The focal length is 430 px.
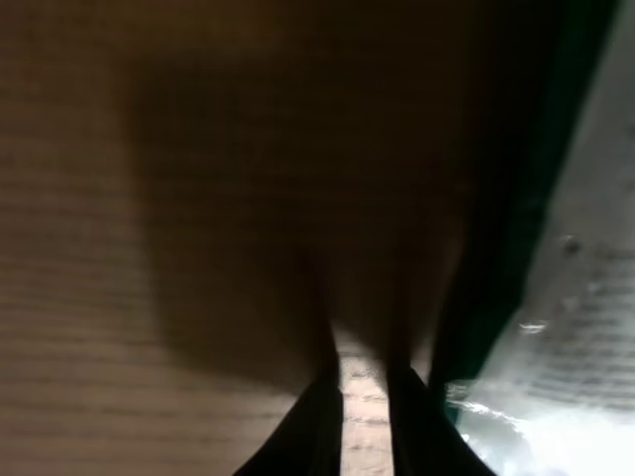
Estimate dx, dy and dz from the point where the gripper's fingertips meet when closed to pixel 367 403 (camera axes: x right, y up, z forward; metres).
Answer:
(0.003, -0.004, 0.002)

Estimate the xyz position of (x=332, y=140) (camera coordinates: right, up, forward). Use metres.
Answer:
(0.003, 0.017, 0.077)

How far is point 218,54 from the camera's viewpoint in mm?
73

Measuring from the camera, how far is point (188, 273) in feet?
0.285

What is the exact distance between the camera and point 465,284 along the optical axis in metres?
0.087

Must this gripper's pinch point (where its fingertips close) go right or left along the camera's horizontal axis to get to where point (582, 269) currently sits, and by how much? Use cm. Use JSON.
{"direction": "right", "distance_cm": 4.6}

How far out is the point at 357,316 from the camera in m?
0.090

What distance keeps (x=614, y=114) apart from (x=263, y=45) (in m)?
0.064

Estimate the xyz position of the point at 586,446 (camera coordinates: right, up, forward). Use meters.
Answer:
(0.064, -0.050, 0.096)

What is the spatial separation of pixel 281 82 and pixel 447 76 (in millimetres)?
29

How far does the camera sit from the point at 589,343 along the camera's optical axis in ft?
0.281

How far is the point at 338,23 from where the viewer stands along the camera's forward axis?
71mm

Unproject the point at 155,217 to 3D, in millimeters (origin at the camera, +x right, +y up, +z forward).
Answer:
(-30, 4, 83)

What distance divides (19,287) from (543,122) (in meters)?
0.104

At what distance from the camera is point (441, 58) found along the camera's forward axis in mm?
72

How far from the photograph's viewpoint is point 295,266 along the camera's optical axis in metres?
0.086

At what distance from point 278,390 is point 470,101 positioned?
0.236ft

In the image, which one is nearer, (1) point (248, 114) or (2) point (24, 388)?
(1) point (248, 114)

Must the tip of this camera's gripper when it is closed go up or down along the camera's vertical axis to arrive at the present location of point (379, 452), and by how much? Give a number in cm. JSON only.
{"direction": "down", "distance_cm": 1.8}

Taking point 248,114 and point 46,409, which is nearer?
point 248,114

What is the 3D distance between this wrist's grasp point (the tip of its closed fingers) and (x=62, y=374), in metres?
0.063

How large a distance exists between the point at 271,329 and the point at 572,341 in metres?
0.064

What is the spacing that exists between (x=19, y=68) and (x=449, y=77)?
0.235ft

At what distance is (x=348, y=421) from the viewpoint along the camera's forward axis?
99 millimetres
